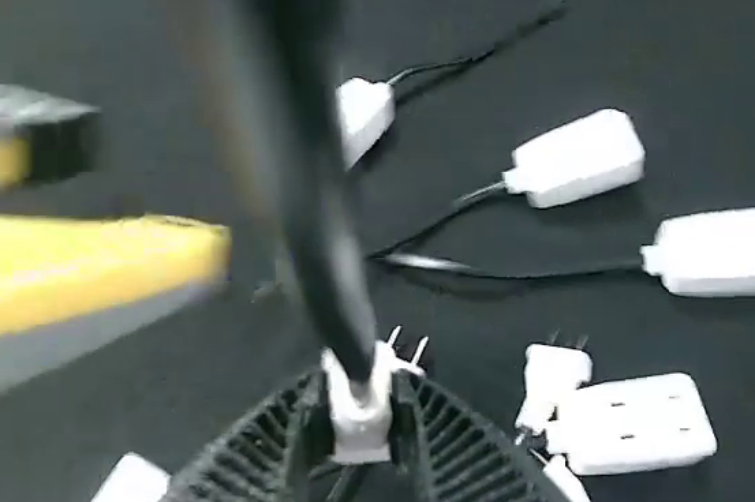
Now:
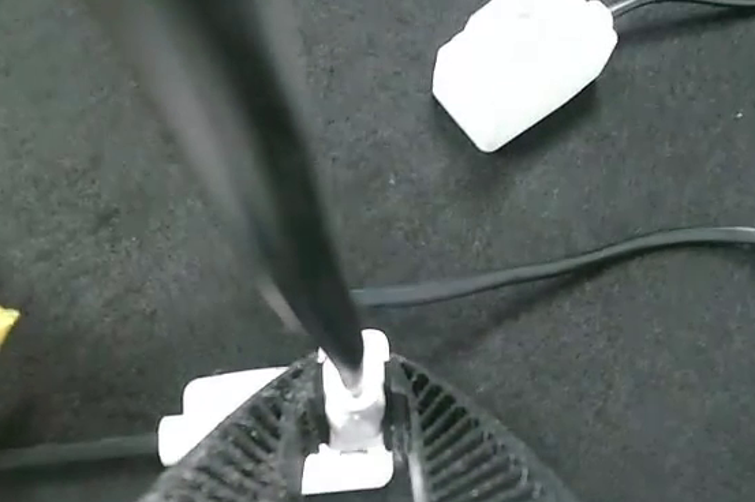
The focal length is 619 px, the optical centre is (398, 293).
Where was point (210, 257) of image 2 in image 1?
hidden
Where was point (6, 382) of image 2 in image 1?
[92, 373]
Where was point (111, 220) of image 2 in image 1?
hidden
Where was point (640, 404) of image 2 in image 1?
[466, 263]
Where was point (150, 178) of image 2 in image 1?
hidden
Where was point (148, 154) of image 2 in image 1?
hidden
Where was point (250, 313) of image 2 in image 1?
[224, 292]
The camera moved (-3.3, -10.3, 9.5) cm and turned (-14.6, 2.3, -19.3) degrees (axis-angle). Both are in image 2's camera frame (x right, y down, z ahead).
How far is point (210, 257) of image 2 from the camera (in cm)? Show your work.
In image 1: hidden, so can't triangulate
Estimated depth ≈ 17.5 cm
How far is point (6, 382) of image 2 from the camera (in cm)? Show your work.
In image 1: (92, 373)
Lens distortion: small
Corrected for the turn = (92, 373) rotated by (14.6, -2.3, 19.3) degrees = (71, 102)
Disparity in y = 102 − 382 = -280 px
Pixels from centre = 102 − 293 = -191 px
Depth = (focal length × move down − pixels from centre × move ahead) ÷ disparity = (619 × (-10.3) − (-191) × 9.5) ÷ (-280) = (-6375.7 − (-1814.5)) ÷ (-280) = -4561.2 ÷ (-280) = 16.3 cm
